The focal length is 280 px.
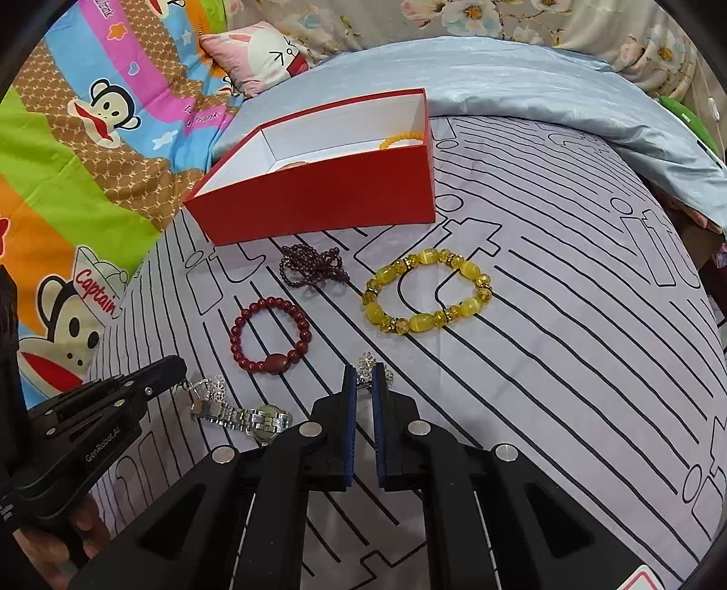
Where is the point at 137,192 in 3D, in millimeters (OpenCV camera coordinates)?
(-419, -208, 360)

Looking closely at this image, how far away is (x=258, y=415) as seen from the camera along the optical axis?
14.9 centimetres

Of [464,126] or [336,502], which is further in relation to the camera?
[464,126]

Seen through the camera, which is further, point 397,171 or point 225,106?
point 225,106

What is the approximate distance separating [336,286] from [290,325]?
0.042 metres

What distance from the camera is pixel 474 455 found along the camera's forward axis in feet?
0.216

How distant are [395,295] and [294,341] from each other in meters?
0.073

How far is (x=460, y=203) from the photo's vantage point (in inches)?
8.38

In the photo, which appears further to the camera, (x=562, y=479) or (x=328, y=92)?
(x=328, y=92)

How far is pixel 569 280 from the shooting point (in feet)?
0.490

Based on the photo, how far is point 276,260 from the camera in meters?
0.229

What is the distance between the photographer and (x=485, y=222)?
0.194m

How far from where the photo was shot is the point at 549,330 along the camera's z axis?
0.453 ft

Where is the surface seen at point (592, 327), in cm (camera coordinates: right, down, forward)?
(13.7, 1.3, 12.9)

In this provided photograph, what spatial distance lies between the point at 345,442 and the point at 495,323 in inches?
4.60

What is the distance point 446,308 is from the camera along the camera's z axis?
0.166 meters

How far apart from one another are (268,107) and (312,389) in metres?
0.625

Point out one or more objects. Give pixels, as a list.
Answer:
- flower pendant (367, 363)
- silver chain (214, 386)
